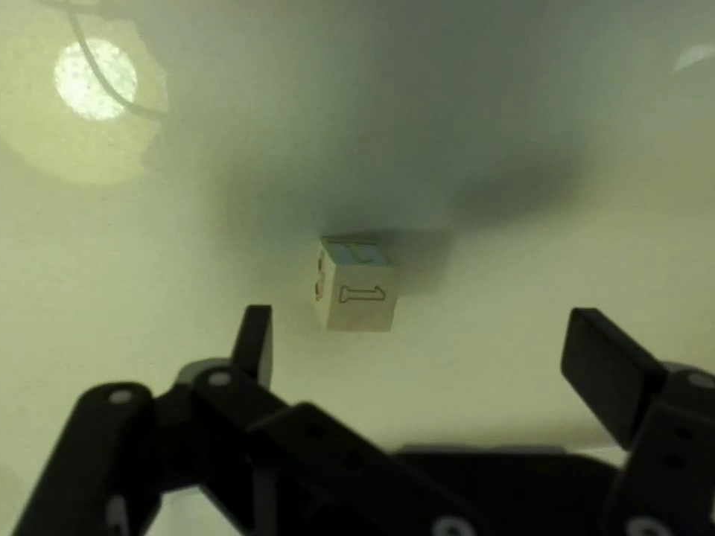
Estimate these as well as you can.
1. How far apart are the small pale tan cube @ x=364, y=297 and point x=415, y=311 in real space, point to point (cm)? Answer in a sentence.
The direct distance between the small pale tan cube @ x=364, y=297 and point x=415, y=311 works out to 5.3 centimetres.
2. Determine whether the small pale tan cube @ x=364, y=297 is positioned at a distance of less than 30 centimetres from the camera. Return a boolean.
true
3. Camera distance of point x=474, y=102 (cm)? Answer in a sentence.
Along the camera's viewing axis, point x=474, y=102 is 22.9 centimetres out.
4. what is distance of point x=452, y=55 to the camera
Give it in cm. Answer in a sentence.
In this image, the depth of point x=452, y=55 is roughly 21.9 centimetres.
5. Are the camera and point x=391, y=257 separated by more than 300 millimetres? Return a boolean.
false
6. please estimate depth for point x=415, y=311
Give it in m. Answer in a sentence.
Point x=415, y=311 has a depth from the camera of 0.265 metres.
